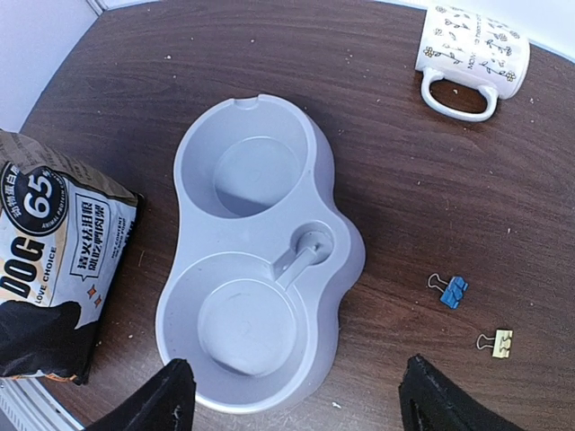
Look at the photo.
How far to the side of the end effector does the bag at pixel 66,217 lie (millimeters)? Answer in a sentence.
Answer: Lining my fingers up with the bag at pixel 66,217 takes a sideways move of 189 mm left.
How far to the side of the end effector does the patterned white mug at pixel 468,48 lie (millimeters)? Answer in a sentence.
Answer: Lining my fingers up with the patterned white mug at pixel 468,48 takes a sideways move of 175 mm right.
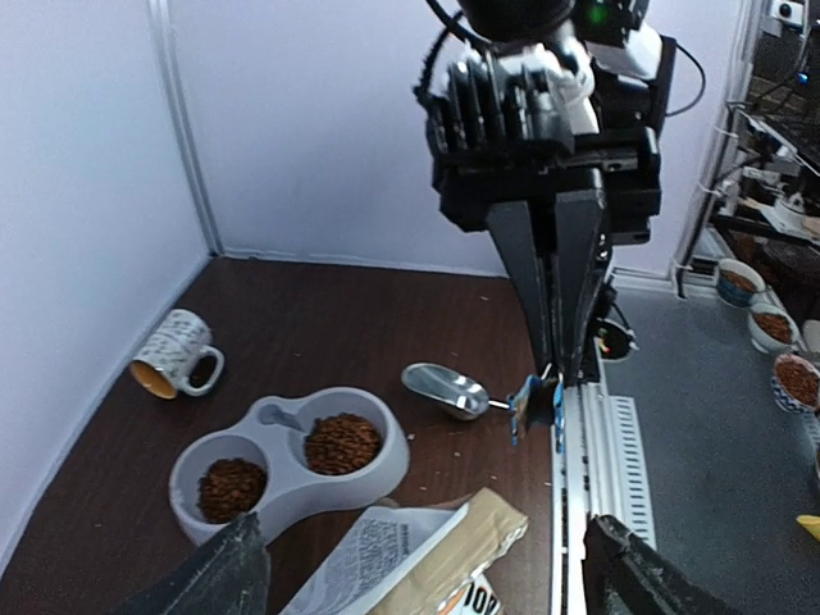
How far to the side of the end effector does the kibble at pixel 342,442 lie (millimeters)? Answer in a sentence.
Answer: Lining my fingers up with the kibble at pixel 342,442 takes a sideways move of 99 mm left.
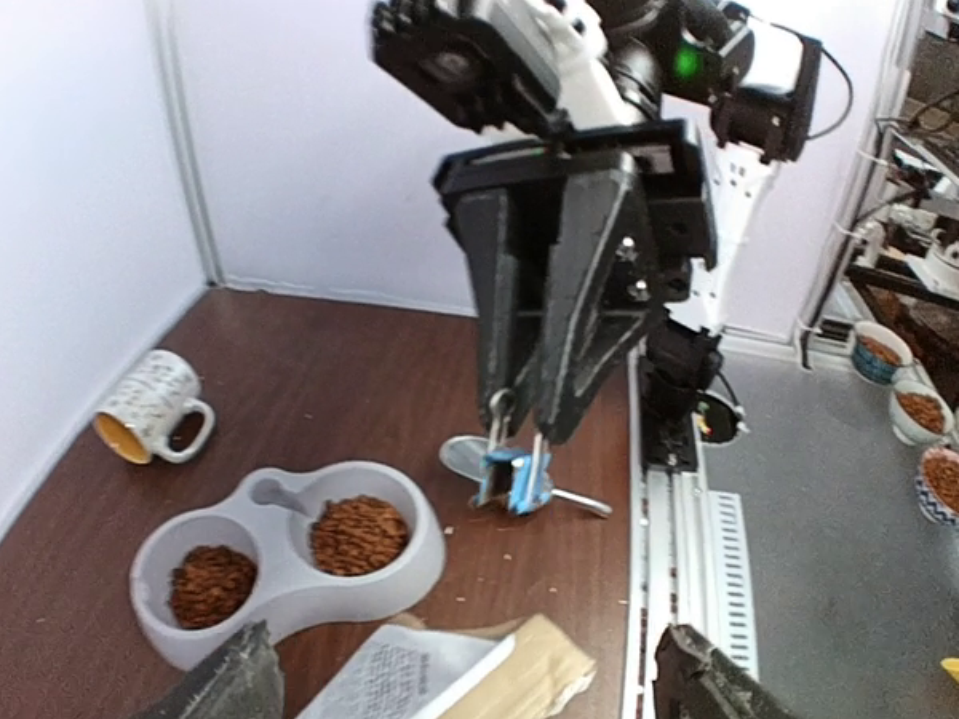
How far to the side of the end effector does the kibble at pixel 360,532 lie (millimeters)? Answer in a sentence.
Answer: Lining my fingers up with the kibble at pixel 360,532 takes a sideways move of 98 mm left.
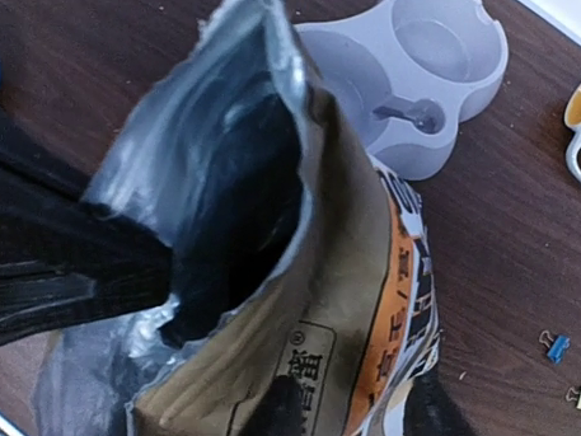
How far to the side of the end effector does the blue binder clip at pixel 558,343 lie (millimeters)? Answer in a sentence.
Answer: Lining my fingers up with the blue binder clip at pixel 558,343 takes a sideways move of 210 mm right.
